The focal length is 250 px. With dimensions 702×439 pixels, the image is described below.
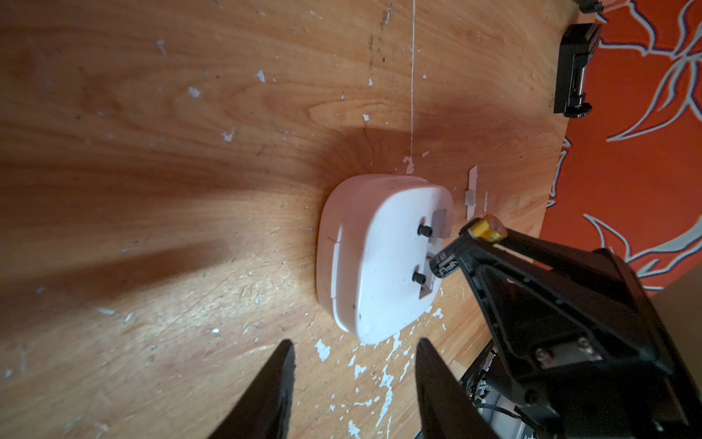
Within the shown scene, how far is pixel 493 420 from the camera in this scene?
55.9 cm

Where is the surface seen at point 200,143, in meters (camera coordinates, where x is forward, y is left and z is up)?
(0.096, 0.060, 0.025)

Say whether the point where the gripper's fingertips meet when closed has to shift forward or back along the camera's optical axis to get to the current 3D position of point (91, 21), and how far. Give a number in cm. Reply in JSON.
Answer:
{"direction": "back", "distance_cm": 2.4}

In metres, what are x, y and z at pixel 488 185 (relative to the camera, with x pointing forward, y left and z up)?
(0.303, -0.164, 0.031)

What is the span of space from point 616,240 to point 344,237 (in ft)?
2.396

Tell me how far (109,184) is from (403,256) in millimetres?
133

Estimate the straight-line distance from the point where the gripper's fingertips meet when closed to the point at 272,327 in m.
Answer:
0.064

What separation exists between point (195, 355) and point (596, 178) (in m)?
0.781

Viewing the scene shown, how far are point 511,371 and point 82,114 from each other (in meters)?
0.247

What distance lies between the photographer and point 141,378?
0.330 ft

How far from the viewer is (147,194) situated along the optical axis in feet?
0.290

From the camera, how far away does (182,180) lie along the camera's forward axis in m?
0.094

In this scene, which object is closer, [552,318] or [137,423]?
[137,423]

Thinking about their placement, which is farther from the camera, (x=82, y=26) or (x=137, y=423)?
(x=137, y=423)

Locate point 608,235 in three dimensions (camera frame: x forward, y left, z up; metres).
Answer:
(0.560, -0.580, -0.050)

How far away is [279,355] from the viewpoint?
84mm

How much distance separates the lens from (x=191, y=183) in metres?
0.096

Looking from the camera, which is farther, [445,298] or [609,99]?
[609,99]

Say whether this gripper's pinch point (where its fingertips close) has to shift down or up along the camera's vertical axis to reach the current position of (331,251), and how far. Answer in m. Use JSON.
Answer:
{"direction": "up", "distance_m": 0.031}

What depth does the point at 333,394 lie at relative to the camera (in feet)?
0.624

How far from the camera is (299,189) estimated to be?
0.424 feet

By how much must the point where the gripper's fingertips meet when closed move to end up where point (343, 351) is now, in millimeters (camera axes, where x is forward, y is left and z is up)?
(90, 9, -48)

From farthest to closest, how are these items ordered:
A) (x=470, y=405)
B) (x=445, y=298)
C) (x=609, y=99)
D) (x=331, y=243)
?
(x=609, y=99) > (x=445, y=298) > (x=331, y=243) > (x=470, y=405)

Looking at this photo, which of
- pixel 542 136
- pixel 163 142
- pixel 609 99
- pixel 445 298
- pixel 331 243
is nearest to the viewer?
pixel 163 142

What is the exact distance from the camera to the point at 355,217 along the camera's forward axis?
128 mm

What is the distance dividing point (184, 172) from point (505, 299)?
0.624ft

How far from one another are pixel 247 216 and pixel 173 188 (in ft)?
0.099
